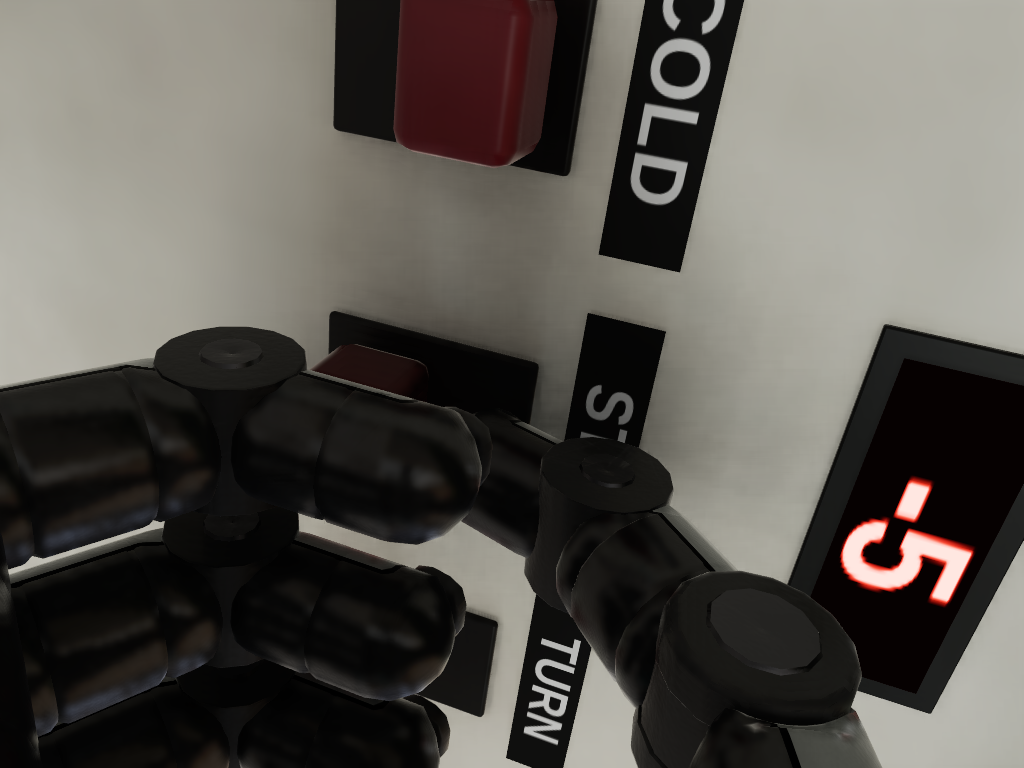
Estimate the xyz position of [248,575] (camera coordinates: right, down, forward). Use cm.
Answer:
(-3.1, 2.2, 9.4)

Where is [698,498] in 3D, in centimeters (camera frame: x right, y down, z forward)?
(3.2, 2.0, 14.0)

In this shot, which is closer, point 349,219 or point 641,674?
point 641,674

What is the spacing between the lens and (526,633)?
0.166 meters

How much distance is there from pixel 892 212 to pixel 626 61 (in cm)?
4.3

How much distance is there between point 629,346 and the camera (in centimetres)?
13.2

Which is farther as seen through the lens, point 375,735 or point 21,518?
point 375,735

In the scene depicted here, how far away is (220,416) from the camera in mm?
84

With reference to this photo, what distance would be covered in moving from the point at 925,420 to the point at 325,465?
0.090 m

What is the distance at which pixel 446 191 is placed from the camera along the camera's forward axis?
5.16 inches

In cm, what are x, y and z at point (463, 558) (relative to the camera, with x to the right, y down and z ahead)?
(-1.0, 3.5, 16.3)

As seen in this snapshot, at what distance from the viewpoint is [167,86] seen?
13.9 cm

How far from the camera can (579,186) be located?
0.124 m

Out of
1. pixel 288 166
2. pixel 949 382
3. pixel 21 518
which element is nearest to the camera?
pixel 21 518

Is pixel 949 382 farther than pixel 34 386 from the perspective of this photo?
Yes

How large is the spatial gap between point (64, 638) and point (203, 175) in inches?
3.48

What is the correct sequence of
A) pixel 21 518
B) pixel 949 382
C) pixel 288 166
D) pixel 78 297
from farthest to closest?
pixel 78 297 → pixel 288 166 → pixel 949 382 → pixel 21 518

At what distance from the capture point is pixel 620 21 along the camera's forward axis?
0.113 m

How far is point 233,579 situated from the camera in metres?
0.094

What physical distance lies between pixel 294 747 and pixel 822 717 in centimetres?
6.4

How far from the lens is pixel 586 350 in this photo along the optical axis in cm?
13.5

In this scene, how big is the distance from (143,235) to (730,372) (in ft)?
0.365

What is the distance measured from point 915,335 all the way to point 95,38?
0.142 metres
